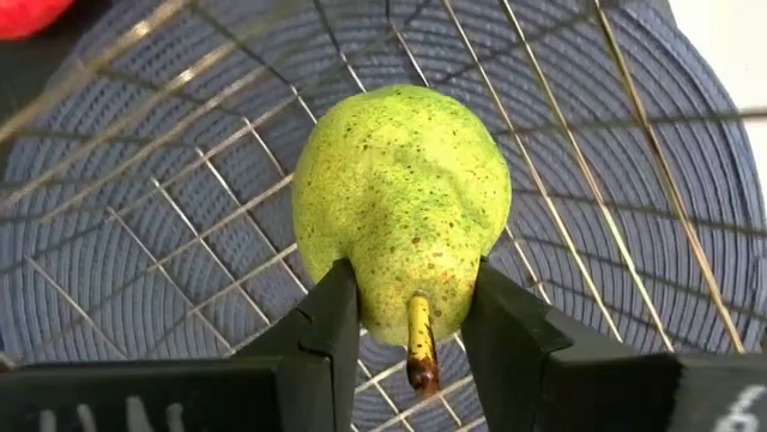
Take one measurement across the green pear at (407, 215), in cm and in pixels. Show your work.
True span ≈ 6.4 cm
Endpoints: (297, 167), (489, 251)
Span in pixels = sqrt((489 - 297)^2 + (251 - 167)^2) = 210 px
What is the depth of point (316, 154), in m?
0.118
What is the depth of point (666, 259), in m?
0.201
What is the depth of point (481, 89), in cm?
17.6
